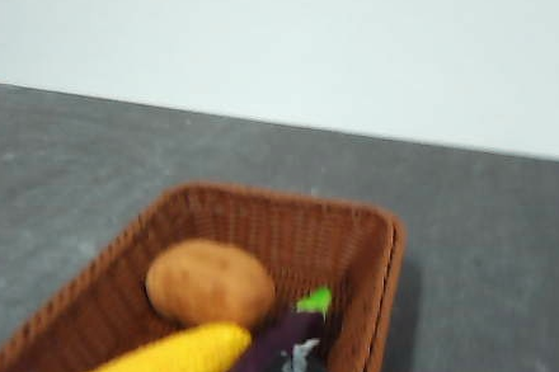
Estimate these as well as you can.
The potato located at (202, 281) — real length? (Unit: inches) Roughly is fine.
3 inches
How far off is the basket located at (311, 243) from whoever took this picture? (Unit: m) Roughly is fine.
0.46 meters
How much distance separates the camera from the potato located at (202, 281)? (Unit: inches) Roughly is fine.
14 inches
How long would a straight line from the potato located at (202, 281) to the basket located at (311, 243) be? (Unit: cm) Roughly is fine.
13 centimeters
